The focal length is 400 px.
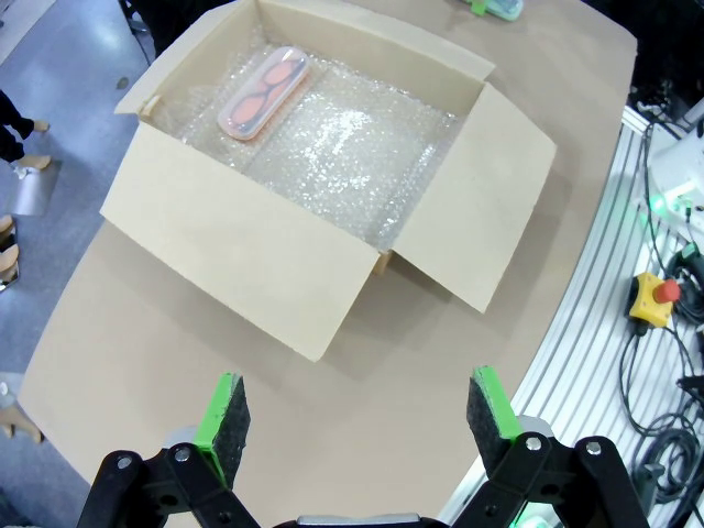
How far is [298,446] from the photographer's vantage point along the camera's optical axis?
1.433 feet

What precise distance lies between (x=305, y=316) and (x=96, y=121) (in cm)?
185.8

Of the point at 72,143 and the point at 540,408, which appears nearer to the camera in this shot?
the point at 540,408

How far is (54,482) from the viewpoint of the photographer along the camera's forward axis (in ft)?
3.827

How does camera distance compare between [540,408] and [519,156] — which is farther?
[540,408]

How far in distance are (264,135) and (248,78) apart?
0.111m

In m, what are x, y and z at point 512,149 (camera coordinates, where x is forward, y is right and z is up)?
(0.422, 0.185, 0.140)

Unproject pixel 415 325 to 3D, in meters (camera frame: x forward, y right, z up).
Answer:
(0.467, 0.075, -0.065)

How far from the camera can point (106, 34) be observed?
5.716 feet

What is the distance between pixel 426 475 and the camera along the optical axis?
0.426 metres

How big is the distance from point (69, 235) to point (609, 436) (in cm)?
194.4

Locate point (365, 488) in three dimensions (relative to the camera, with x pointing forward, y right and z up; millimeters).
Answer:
(424, 17, -259)

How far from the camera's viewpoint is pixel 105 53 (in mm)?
1701

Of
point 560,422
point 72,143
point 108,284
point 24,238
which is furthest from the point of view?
point 72,143

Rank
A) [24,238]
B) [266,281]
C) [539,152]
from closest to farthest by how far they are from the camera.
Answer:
[266,281] → [539,152] → [24,238]

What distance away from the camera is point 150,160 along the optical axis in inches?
16.61

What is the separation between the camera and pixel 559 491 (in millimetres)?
85

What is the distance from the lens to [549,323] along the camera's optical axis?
1.523 feet

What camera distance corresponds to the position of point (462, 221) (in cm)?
39.7

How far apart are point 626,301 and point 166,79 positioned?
2.727 feet

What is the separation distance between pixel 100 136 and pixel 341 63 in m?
1.583

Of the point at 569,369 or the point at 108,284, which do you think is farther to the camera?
the point at 569,369

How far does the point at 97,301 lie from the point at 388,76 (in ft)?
1.699
